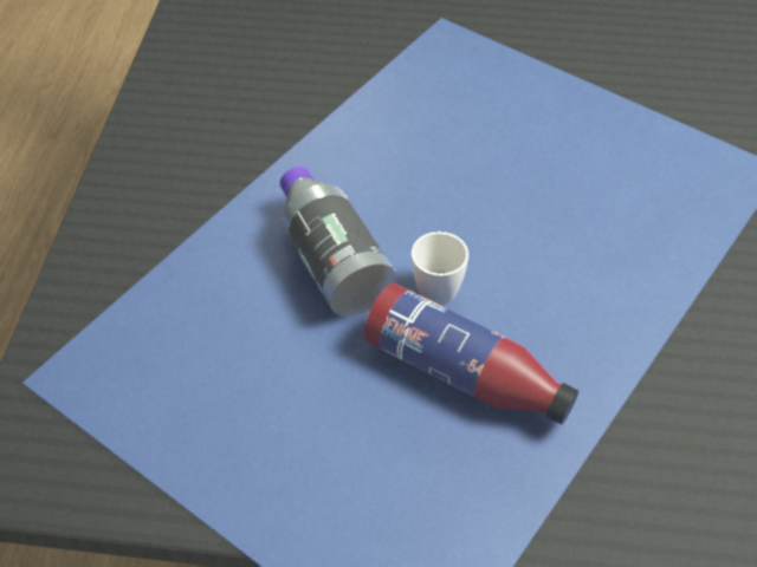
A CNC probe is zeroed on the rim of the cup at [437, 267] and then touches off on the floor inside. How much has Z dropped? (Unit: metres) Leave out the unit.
0.044
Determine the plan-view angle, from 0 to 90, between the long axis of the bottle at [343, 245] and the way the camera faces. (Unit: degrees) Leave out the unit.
26
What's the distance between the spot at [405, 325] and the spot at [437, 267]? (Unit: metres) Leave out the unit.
0.103
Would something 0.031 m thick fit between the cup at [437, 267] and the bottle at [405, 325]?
no
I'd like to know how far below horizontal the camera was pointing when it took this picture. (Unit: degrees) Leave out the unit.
52
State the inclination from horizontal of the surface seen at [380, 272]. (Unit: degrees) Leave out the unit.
90
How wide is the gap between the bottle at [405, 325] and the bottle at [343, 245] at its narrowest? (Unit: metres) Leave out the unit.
0.010
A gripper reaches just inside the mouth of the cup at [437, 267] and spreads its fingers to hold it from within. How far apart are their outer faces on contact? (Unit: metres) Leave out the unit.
0.044
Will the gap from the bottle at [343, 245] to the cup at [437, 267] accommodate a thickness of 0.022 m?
no
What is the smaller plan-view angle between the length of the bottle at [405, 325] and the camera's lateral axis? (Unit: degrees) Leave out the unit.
32
